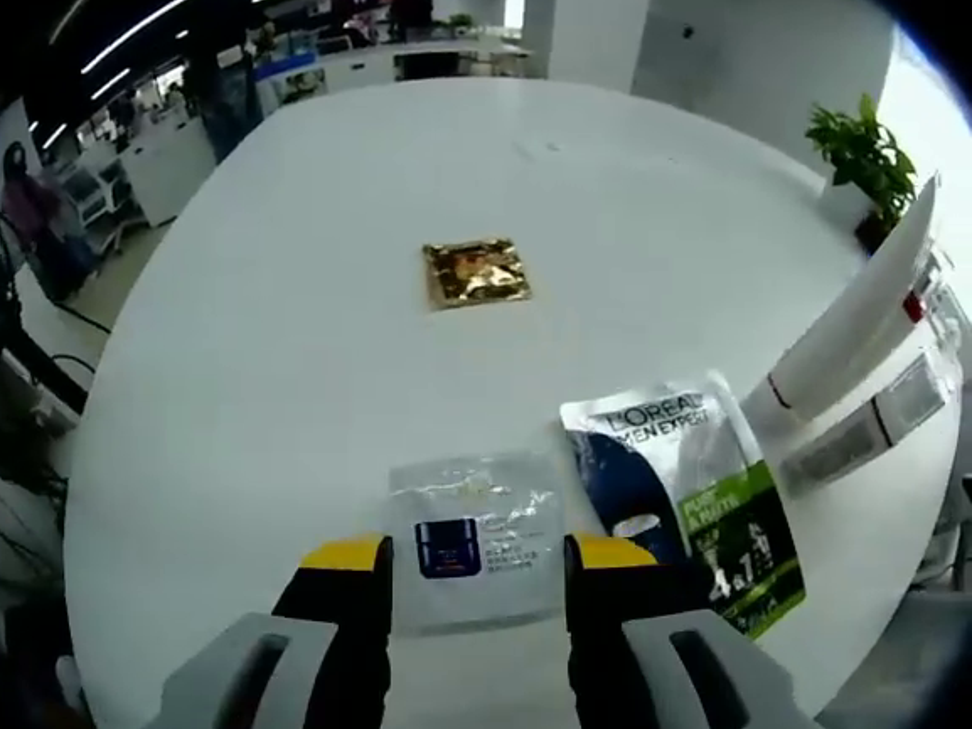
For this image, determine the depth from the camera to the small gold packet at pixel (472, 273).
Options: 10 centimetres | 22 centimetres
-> 22 centimetres
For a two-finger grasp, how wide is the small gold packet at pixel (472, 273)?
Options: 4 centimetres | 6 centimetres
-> 6 centimetres
